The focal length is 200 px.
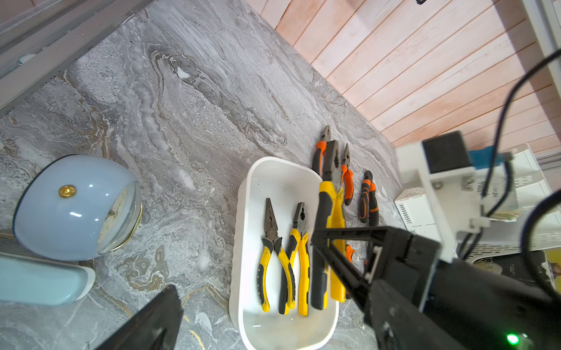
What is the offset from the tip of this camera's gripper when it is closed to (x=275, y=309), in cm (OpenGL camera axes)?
(0.1, -13.8, -20.6)

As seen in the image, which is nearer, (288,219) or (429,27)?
(288,219)

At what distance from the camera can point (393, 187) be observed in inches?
24.34

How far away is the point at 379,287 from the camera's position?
8.7 cm

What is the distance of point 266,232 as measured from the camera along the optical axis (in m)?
0.324

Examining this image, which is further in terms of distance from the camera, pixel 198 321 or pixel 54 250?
pixel 198 321

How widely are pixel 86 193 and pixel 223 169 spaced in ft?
0.605

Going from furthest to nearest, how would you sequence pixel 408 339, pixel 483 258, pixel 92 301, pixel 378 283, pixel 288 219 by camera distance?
1. pixel 483 258
2. pixel 288 219
3. pixel 92 301
4. pixel 378 283
5. pixel 408 339

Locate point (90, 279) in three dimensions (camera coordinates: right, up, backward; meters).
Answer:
(-0.185, -0.095, -0.196)

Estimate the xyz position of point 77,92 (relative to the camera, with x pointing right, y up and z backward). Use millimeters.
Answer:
(-253, 104, -251)

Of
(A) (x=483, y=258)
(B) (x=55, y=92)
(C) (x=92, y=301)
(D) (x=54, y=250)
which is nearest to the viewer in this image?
(D) (x=54, y=250)

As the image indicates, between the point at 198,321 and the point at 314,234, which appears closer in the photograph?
the point at 314,234

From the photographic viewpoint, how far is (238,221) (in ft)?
0.955

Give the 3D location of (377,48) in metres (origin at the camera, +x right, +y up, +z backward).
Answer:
(0.267, 0.321, -0.517)

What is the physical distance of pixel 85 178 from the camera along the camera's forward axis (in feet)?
0.519

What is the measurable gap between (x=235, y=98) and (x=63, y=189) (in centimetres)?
29.4

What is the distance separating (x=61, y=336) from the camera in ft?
0.615

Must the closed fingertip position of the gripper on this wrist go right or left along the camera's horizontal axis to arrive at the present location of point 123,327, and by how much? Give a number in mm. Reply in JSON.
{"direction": "left", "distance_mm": 49}

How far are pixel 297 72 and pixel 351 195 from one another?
330 millimetres

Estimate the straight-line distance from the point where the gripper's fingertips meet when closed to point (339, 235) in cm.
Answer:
10.7

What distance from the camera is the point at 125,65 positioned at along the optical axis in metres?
0.292

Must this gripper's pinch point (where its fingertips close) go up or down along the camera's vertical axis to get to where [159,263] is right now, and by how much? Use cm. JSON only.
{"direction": "down", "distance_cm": 4.8}

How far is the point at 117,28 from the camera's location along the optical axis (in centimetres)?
30.2

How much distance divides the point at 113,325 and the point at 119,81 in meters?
0.291

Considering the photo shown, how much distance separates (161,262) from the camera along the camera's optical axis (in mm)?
246

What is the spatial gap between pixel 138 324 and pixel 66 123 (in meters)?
0.289

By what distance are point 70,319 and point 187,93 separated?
11.98 inches
